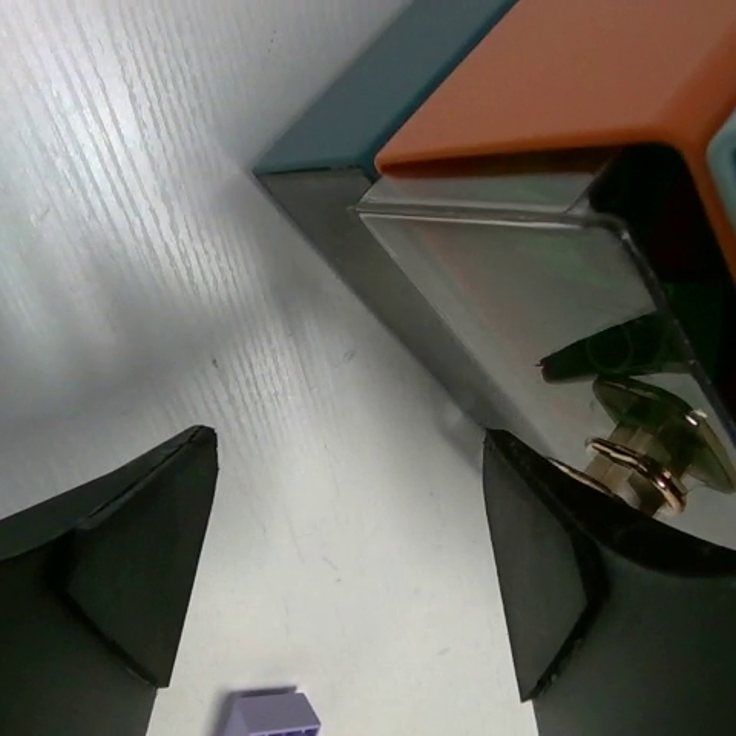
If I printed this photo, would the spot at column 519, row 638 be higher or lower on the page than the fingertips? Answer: lower
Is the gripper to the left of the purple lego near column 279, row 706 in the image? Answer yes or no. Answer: no
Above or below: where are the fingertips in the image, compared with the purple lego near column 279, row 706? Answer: above
